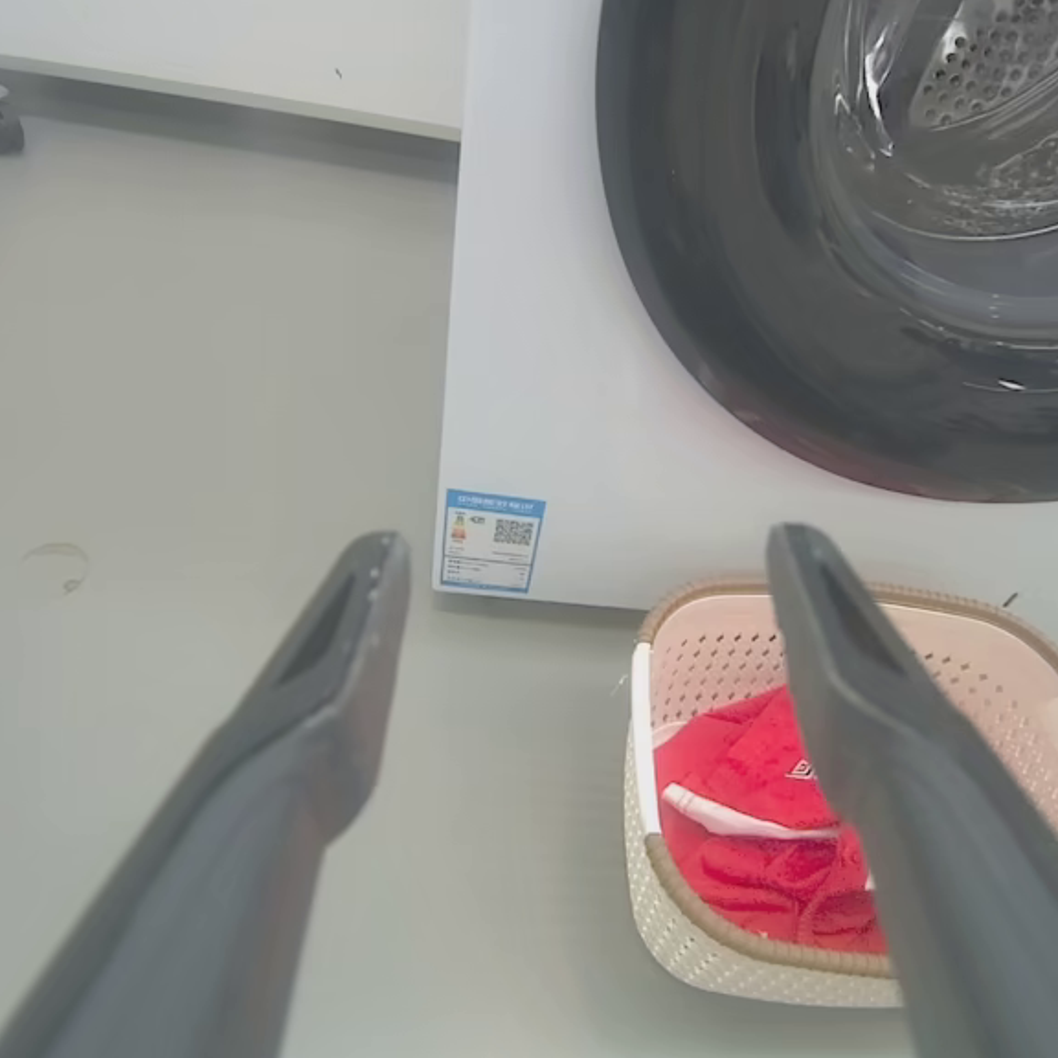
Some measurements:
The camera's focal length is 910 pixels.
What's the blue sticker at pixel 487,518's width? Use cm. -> 6.8
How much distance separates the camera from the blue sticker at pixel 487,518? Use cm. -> 64.1
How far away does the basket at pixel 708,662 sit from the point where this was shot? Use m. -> 0.636
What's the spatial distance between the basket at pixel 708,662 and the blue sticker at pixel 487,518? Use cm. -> 18.5
